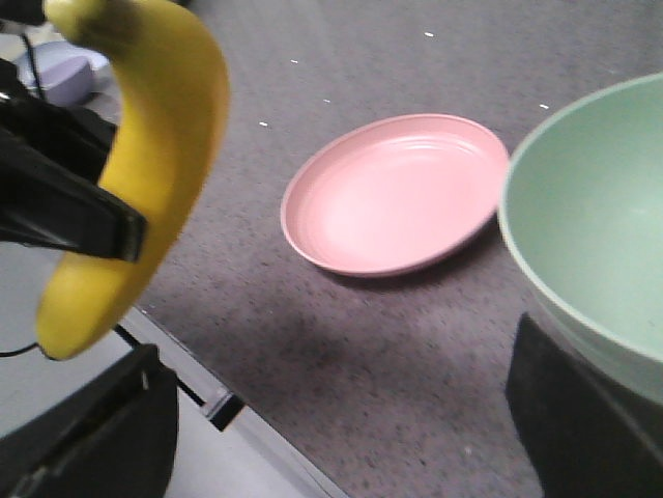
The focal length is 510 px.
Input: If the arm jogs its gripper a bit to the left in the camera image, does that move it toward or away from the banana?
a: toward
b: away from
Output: a
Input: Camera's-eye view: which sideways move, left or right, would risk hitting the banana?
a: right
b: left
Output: b
